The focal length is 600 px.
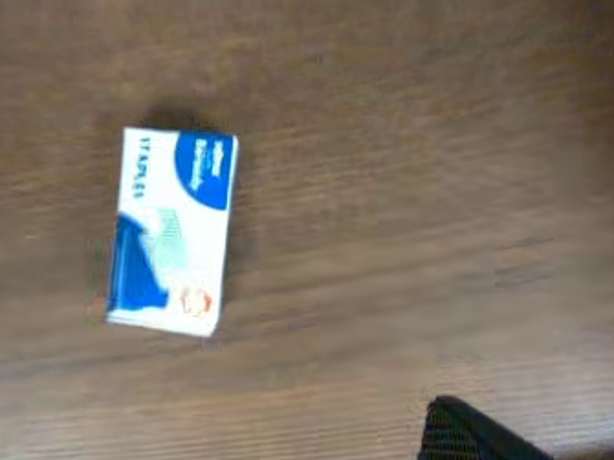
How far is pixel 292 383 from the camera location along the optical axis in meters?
0.17

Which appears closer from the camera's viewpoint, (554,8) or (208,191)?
(208,191)

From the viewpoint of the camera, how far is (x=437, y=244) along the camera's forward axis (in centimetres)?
17.8

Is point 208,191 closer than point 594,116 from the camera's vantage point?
Yes

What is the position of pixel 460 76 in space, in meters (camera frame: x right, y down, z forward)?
(0.043, -0.044, 0.178)

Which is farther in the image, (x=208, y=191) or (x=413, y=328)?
(x=413, y=328)

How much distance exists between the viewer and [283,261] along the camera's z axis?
17.4 centimetres

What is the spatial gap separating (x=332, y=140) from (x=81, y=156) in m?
0.07

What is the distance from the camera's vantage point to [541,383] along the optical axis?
180 millimetres

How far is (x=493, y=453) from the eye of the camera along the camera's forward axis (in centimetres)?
8.0

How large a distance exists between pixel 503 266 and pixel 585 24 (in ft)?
0.24

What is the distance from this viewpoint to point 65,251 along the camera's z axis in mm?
169

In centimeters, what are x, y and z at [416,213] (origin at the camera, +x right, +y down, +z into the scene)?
(3.0, -0.5, 17.7)

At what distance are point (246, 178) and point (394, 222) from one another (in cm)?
4.4

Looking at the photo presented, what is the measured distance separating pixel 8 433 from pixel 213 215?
0.305 ft

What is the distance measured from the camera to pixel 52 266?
16.9cm

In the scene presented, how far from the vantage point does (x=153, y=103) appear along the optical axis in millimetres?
171

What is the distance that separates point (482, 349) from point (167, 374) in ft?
0.30

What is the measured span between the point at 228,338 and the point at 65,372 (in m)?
0.05

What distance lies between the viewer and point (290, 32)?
174 millimetres

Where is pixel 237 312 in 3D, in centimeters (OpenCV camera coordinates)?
(-2.1, 2.4, 17.3)
